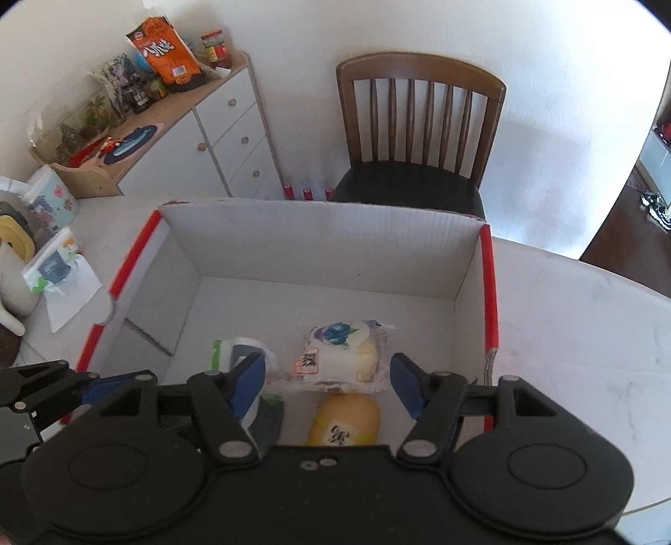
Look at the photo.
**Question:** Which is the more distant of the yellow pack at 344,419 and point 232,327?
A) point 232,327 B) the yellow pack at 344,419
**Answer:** A

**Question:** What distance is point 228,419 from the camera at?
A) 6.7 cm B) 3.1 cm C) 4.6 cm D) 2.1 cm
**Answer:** A

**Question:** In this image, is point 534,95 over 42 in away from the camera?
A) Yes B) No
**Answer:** B

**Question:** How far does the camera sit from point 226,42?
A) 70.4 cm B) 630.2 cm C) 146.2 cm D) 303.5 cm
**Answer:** A

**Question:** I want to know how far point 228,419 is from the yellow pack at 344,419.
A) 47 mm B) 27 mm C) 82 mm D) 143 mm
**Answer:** D

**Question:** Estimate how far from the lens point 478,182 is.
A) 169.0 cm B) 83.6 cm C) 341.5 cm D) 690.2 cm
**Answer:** B

